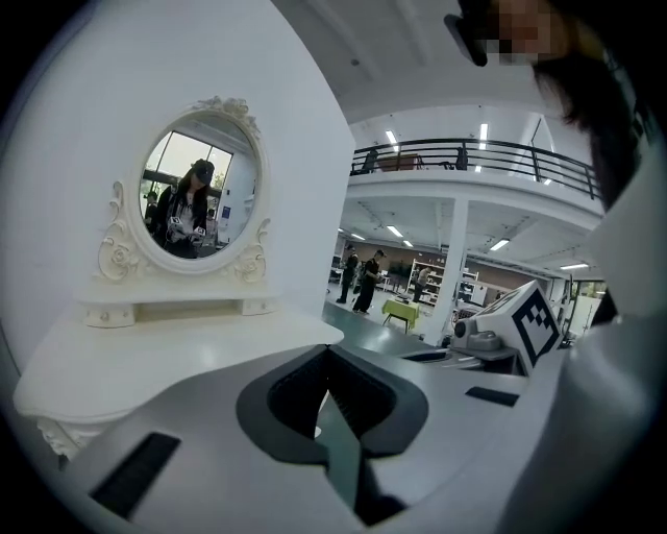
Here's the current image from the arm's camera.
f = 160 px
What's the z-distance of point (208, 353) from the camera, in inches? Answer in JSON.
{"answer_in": 12.4}

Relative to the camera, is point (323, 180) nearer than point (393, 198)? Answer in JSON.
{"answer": true}

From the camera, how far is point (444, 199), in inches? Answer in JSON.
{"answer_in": 87.1}

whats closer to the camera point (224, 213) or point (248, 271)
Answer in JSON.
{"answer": "point (224, 213)"}

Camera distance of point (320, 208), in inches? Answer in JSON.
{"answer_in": 37.5}

